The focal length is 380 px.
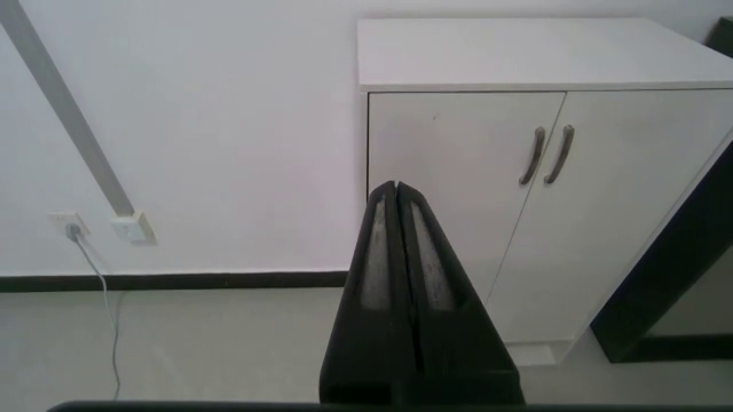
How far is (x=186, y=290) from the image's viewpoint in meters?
1.132

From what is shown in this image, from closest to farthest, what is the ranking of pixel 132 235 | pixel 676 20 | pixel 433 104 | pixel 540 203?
pixel 433 104 < pixel 540 203 < pixel 676 20 < pixel 132 235

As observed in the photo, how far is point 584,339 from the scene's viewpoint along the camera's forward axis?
1041 mm

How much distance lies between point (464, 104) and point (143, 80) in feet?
2.006

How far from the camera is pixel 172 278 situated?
43.20 inches

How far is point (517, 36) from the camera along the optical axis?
0.581 m

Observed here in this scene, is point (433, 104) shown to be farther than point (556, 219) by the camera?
No

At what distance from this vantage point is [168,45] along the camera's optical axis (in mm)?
675

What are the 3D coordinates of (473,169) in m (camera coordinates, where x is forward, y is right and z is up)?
(0.532, 0.153, 0.057)

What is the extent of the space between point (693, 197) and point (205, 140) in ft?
3.128

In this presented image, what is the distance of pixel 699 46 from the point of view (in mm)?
555

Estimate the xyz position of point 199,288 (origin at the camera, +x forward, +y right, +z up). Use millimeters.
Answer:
(1130, -498, -238)

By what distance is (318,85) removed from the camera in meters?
0.733

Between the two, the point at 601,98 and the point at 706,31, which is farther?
the point at 706,31

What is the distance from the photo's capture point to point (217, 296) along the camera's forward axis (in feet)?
3.671

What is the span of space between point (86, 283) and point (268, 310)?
0.551m

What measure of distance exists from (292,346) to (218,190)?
0.460 metres

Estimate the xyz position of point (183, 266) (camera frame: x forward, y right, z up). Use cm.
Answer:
(107.8, -52.1, -16.1)

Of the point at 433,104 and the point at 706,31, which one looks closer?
the point at 433,104

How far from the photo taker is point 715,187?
655 millimetres

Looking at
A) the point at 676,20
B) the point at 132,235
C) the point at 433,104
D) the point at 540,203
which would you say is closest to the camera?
the point at 433,104

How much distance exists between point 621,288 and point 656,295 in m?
0.107

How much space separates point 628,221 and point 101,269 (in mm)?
1290
